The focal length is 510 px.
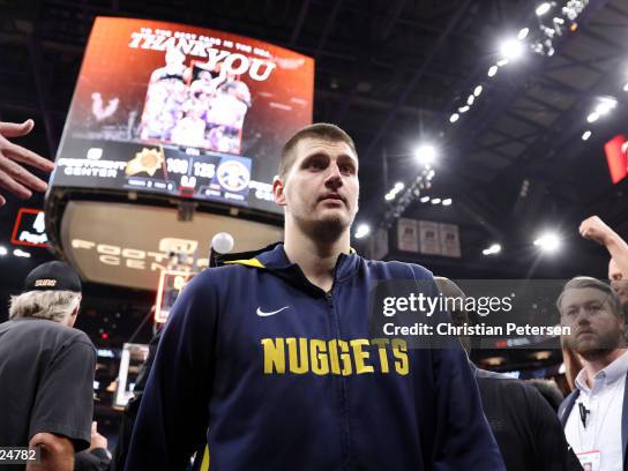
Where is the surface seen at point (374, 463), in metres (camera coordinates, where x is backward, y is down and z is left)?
(-1.43, 0.64, -0.17)

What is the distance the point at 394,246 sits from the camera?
42.0 feet

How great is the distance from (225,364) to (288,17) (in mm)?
10910

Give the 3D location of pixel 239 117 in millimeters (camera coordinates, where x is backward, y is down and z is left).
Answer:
(-8286, -1937, 1220)

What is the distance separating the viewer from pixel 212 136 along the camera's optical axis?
792 centimetres

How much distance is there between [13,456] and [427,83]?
11559mm

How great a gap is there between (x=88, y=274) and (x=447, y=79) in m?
8.90

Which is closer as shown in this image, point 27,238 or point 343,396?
point 343,396

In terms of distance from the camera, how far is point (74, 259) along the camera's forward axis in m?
9.71

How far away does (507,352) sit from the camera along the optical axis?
240cm

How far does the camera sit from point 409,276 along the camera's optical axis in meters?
1.88

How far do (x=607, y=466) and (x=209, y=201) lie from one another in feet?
19.6

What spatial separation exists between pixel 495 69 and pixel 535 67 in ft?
2.48

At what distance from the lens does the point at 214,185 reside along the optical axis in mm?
7469

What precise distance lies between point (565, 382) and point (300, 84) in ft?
20.8

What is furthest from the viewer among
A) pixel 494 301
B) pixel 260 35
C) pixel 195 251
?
pixel 260 35

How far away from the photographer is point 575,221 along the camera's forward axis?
11.6 m

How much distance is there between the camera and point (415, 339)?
171 cm

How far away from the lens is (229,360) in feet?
5.23

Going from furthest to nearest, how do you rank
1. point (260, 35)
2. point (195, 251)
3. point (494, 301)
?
point (260, 35) > point (195, 251) > point (494, 301)

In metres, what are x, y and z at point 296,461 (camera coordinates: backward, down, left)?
(-1.42, 0.63, 0.05)

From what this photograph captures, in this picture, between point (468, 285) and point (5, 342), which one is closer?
point (468, 285)

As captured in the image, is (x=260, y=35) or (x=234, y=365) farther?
(x=260, y=35)
